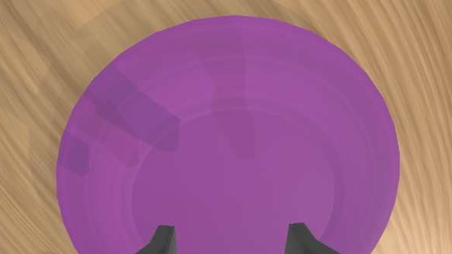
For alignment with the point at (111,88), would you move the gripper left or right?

Left.

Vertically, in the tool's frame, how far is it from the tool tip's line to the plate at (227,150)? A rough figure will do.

Up: 0.04 m.

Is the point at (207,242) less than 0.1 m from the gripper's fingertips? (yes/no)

Yes.

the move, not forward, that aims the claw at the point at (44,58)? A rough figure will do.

Left: 0.13 m, up: 0.11 m.

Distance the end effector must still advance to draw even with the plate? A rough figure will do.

0.04 m.

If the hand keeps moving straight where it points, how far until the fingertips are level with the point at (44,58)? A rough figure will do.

0.04 m.

